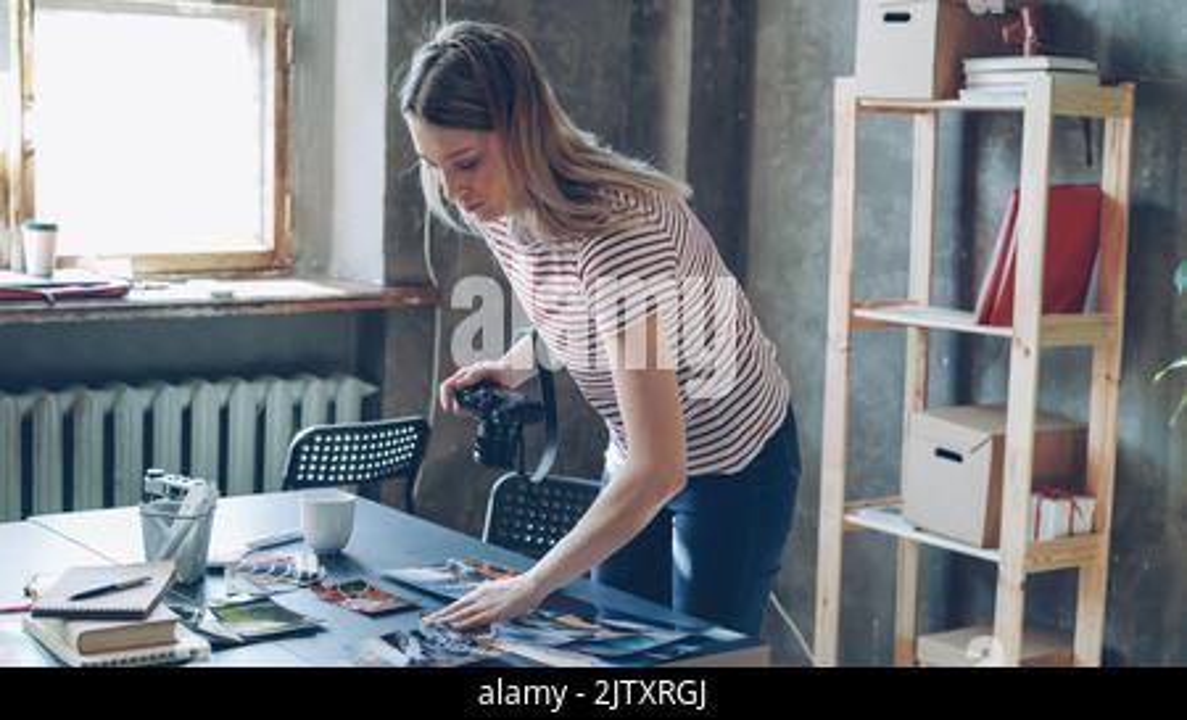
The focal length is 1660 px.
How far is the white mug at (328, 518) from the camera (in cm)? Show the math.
Edges: (328, 488), (328, 555)
Actual size ≈ 9.3 cm
Apparent size = 555 - 488 = 67 px
Distance = focal length * actual size / apparent size = 1660 * 9.3 / 67 = 230.4 cm
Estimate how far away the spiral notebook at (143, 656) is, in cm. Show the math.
Edges: (30, 638), (208, 645)
Actual size ≈ 20.0 cm
Apparent size = sqrt((208 - 30)^2 + (645 - 638)^2) = 178 px
Distance = focal length * actual size / apparent size = 1660 * 20.0 / 178 = 186.5 cm
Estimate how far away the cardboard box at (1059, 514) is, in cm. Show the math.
Edges: (1030, 514), (1094, 514)
Actual size ≈ 12.5 cm
Apparent size = 1094 - 1030 = 64 px
Distance = focal length * actual size / apparent size = 1660 * 12.5 / 64 = 324.2 cm
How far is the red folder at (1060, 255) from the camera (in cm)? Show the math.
Edges: (1099, 186), (978, 322)
Actual size ≈ 35.4 cm
Apparent size = sqrt((1099 - 978)^2 + (322 - 186)^2) = 182 px
Distance = focal length * actual size / apparent size = 1660 * 35.4 / 182 = 322.9 cm
